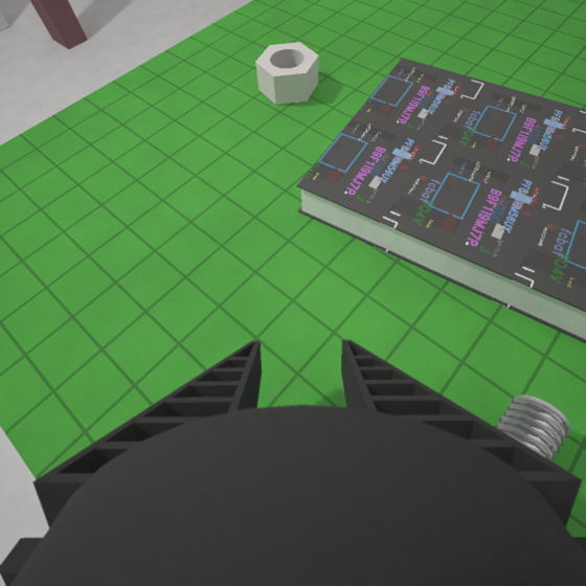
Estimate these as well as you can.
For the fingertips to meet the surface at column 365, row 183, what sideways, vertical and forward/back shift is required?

Right: 1 in, then up: 2 in, then forward: 3 in.

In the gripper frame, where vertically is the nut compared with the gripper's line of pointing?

Up: 5 in.

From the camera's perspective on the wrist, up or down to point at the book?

Up.

